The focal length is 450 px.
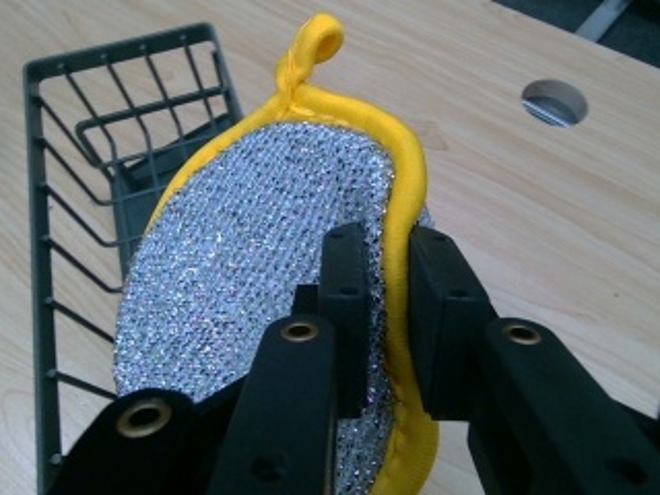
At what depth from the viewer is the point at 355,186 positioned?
113mm

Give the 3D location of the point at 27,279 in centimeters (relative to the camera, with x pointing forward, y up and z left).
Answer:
(27.9, -1.9, 18.4)

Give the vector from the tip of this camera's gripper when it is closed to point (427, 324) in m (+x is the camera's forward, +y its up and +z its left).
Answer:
(-0.030, -0.008, -0.005)

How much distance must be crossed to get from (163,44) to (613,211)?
0.940ft

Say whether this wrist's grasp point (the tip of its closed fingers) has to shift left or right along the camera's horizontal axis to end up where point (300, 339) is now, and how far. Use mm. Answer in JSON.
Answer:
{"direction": "left", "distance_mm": 18}

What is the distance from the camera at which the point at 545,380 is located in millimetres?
60

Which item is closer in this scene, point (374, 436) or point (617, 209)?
point (374, 436)

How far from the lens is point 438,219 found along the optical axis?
288 millimetres

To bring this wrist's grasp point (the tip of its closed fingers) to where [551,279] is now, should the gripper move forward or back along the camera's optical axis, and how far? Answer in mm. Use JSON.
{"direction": "forward", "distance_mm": 152}

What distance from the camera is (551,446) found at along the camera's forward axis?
0.05 m

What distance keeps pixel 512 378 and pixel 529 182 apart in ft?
0.89

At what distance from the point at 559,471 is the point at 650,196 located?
313 mm

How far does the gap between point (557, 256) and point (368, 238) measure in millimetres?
211

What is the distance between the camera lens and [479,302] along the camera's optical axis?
0.07 meters

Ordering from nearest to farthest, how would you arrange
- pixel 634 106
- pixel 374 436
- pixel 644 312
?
pixel 374 436 < pixel 644 312 < pixel 634 106

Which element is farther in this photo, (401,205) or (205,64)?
(205,64)

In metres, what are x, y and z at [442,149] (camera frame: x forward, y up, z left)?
(0.316, 0.070, -0.080)

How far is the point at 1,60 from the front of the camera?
375 millimetres

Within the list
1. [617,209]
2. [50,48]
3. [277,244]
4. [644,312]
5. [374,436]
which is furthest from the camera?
[50,48]

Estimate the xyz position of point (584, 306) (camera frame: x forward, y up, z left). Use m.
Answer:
(0.255, -0.034, -0.149)

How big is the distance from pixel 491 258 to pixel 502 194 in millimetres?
50

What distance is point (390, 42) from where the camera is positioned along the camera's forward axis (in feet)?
1.22

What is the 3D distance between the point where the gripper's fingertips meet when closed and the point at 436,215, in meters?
0.19

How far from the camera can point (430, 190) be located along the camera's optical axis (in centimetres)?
29.8

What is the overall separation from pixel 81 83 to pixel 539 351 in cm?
40.0

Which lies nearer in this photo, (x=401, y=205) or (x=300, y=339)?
(x=300, y=339)

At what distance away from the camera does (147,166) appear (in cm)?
28.4
